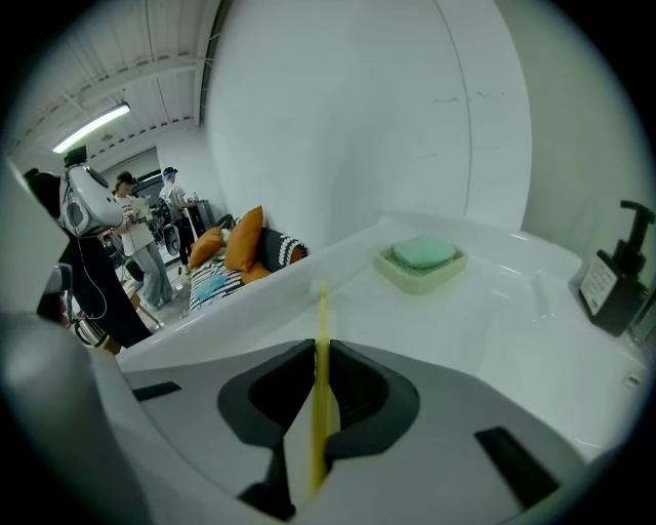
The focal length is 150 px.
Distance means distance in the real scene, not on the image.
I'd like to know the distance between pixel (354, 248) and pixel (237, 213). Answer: Approximately 196.3 centimeters
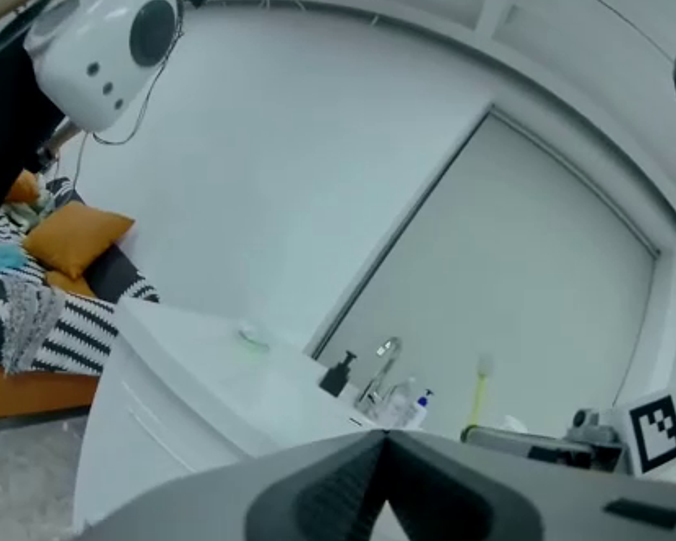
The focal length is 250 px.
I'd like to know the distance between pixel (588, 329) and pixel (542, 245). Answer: Approximately 52.1 centimeters
